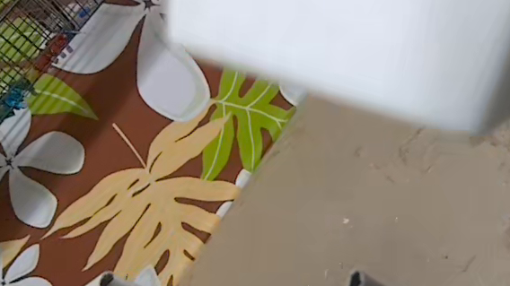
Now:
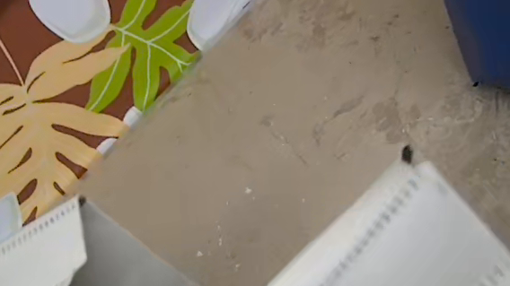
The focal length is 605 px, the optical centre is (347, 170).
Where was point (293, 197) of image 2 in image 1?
[387, 218]
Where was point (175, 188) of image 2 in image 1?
[283, 233]
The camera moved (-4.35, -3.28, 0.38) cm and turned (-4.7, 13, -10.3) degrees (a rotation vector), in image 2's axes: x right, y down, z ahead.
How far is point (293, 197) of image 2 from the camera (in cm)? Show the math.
In image 1: (387, 218)
Lens distortion: small
Corrected for the turn = (387, 218) rotated by (4.7, -13, 10.3) degrees = (245, 163)
Parallax in x = 245 - 293 = -48 px
Pixels from centre = 245 - 347 = -102 px
Depth = (focal length × move right - pixels from centre × move ahead) / parallax = (605 × (-4.35) - (-102) × 0.38) / (-48) = (-2631.75 - (-38.76)) / (-48) = -2592.99 / (-48) = 54.0 cm
